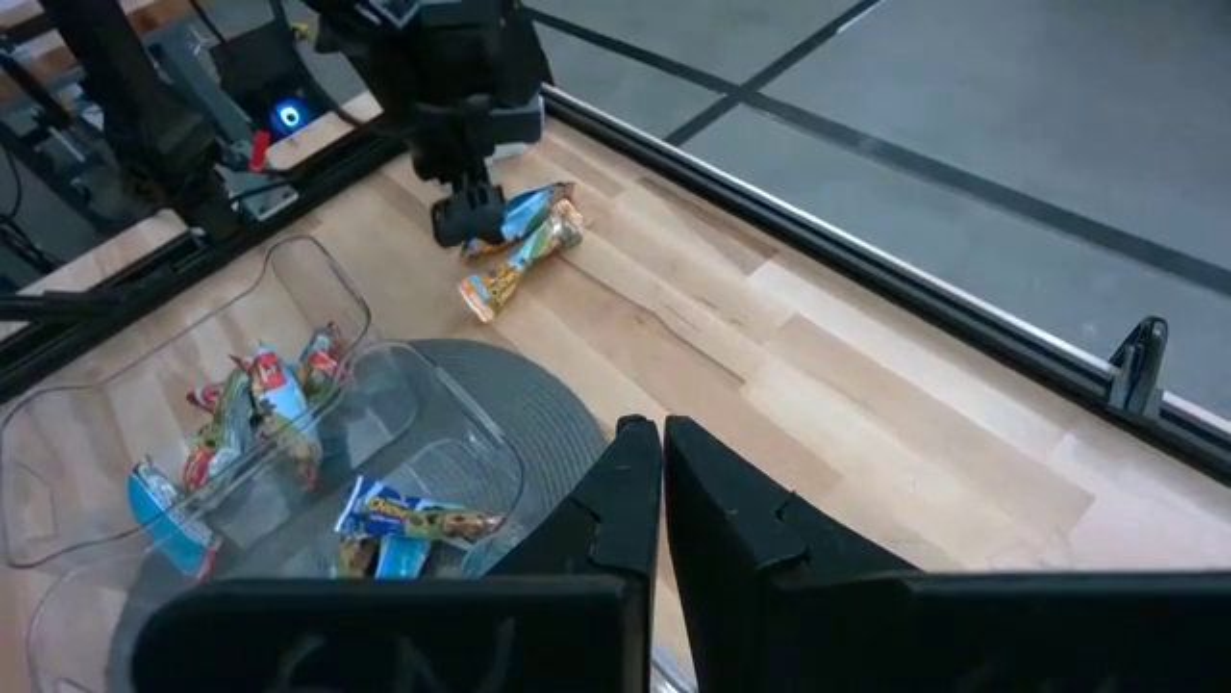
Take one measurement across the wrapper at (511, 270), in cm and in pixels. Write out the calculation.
True size ≈ 13.5 cm
Opposite edges: (469, 307), (578, 214)
Apparent size = sqrt((578 - 469)^2 + (307 - 214)^2) = 143 px
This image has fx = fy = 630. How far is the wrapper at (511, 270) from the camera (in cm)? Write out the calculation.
Distance = focal length * true size / apparent size = 630 * 13.5 / 143 = 59.5 cm
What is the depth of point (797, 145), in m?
1.912
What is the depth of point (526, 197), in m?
0.592
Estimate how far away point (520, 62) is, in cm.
41.8
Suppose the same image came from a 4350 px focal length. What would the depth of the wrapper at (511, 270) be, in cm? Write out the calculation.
Distance = focal length * true size / apparent size = 4350 * 13.5 / 143 = 410.7 cm
